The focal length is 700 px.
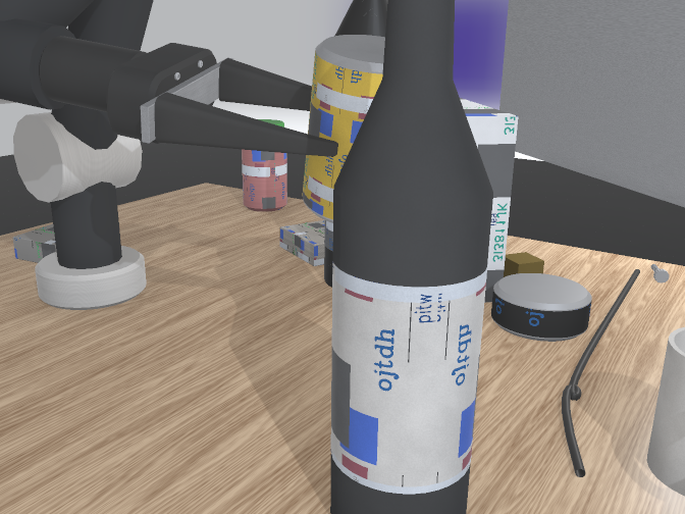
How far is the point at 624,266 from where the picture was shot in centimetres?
79.8

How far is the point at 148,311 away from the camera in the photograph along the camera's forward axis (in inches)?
25.82

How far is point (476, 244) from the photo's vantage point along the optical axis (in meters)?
0.32

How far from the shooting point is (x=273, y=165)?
982mm

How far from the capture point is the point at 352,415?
34.5 cm

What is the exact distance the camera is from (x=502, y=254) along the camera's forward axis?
0.68 m

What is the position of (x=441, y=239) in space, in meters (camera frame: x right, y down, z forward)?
(0.043, -0.008, 0.305)

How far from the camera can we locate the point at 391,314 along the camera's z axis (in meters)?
0.32

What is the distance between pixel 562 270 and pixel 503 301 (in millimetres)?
194

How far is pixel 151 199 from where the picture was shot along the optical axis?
106.8 centimetres

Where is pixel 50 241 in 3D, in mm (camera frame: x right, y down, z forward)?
(-328, -18, 771)

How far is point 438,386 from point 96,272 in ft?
1.41

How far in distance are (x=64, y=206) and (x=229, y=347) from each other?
21.4 cm

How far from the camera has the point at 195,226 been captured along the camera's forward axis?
3.044 feet

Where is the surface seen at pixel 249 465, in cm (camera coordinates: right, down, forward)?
(-5.8, 13.0, 43.1)

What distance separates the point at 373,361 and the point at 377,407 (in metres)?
0.02

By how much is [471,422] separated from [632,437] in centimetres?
17.5

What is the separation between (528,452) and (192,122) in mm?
300
